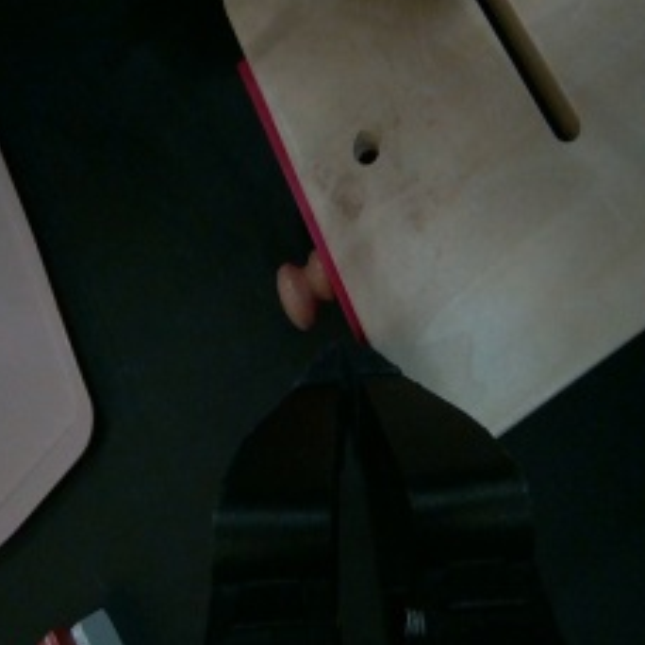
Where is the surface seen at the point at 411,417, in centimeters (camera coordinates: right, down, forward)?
(1.9, 1.5, 9.4)

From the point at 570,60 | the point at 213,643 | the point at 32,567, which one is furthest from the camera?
the point at 32,567

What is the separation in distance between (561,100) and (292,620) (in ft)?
0.42

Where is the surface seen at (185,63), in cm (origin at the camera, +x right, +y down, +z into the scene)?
(-9.0, -12.7, 28.8)

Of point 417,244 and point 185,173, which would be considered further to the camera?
point 185,173

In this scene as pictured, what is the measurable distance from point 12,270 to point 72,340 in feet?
0.18

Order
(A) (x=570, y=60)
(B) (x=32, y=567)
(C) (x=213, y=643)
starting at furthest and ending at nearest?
(B) (x=32, y=567) > (A) (x=570, y=60) > (C) (x=213, y=643)

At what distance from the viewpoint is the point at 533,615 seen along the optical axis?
6.7cm

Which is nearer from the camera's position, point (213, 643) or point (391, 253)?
point (213, 643)

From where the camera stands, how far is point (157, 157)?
0.28 m

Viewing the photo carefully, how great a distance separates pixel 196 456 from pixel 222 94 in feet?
0.55

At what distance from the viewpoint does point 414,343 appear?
0.417 feet

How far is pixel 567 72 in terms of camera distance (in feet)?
0.42

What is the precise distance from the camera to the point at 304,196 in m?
0.14

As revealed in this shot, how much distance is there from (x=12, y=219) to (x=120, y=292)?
8.7cm

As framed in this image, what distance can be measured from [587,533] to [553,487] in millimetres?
21

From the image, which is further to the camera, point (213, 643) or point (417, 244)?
point (417, 244)

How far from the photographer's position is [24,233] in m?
0.28

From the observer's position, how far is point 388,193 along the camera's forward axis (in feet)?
0.44

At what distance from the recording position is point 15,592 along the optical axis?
251 millimetres

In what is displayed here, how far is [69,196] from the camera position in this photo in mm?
285

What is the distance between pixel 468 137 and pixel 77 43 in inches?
11.56

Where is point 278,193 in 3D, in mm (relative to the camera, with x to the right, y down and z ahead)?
(-26, -57, 262)
